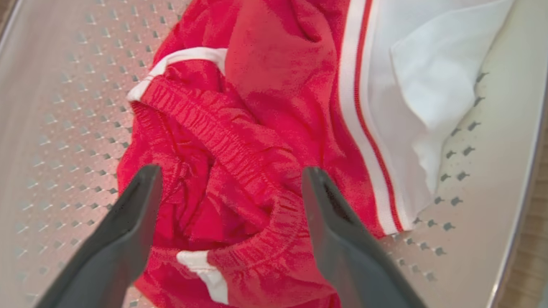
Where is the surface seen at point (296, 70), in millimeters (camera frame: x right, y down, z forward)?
(12, -48, 209)

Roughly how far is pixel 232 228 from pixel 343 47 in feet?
0.406

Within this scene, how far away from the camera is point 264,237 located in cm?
19.3

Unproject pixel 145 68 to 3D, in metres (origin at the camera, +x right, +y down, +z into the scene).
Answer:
(-0.099, -0.067, 0.264)

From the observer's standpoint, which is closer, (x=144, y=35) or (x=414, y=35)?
(x=414, y=35)

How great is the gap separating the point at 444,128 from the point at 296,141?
0.244ft

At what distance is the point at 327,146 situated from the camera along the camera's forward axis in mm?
207

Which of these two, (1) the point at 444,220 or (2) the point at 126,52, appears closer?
(1) the point at 444,220

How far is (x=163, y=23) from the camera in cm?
26.3

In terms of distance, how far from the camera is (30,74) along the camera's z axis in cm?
17.4

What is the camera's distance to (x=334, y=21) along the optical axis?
21.1cm

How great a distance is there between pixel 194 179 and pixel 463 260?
0.154 meters

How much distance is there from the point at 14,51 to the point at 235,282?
174mm

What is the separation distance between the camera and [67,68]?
0.652 ft

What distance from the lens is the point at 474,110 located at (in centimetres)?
18.4

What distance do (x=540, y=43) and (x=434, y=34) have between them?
0.145ft

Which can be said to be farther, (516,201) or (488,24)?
(488,24)

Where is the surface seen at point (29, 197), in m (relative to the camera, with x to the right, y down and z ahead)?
(-0.143, 0.025, 0.185)

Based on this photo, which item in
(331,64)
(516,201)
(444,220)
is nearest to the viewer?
(516,201)

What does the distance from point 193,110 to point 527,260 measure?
0.568 feet

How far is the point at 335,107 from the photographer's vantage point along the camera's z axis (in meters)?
0.207

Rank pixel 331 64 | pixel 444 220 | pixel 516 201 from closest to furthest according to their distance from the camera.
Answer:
pixel 516 201 < pixel 444 220 < pixel 331 64

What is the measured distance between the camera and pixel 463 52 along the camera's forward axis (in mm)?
187
